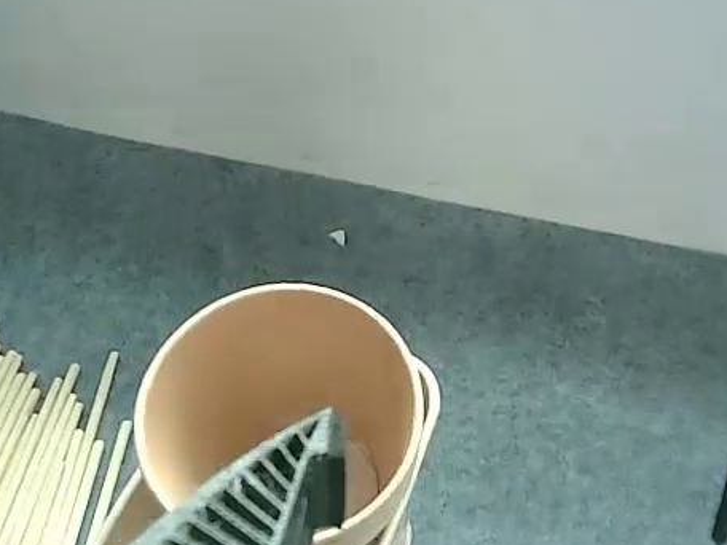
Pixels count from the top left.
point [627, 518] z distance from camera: 35.7 centimetres
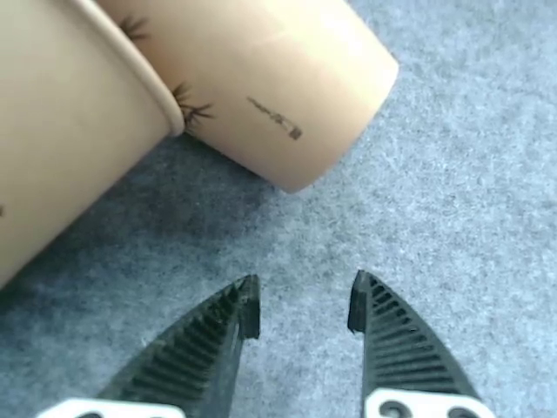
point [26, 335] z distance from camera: 11.6 centimetres
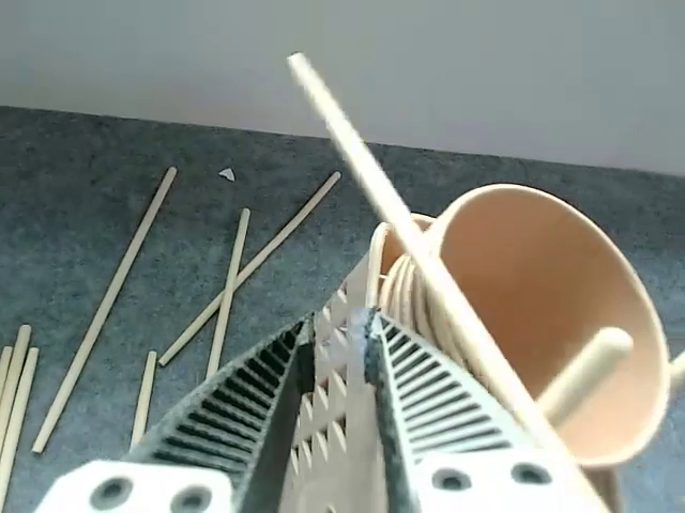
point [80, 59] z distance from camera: 31.2 centimetres
